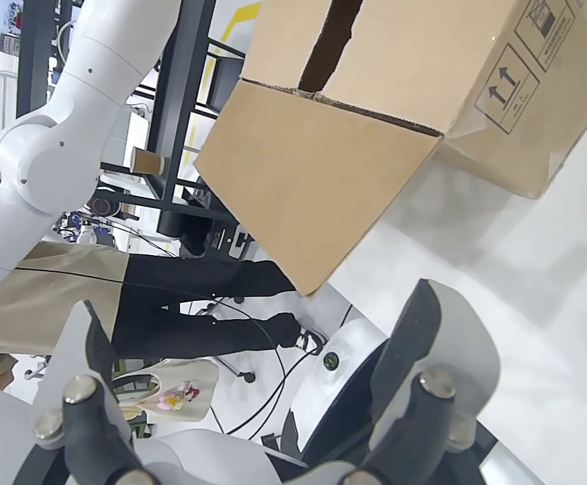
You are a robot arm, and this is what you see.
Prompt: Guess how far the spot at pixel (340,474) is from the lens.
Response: 59 mm

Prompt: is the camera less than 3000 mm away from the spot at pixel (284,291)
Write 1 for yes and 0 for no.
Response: 1

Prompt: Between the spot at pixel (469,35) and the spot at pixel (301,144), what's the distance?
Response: 135 mm

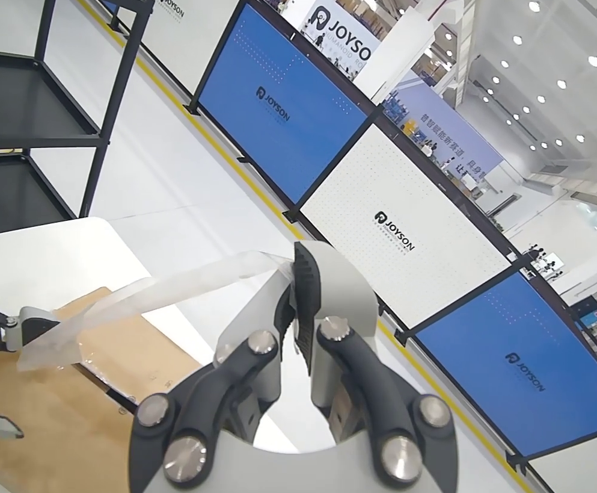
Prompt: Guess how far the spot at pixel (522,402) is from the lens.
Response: 2105 mm

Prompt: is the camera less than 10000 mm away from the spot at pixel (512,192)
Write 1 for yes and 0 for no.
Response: 1

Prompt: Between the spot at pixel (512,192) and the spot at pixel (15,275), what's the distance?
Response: 6399 mm

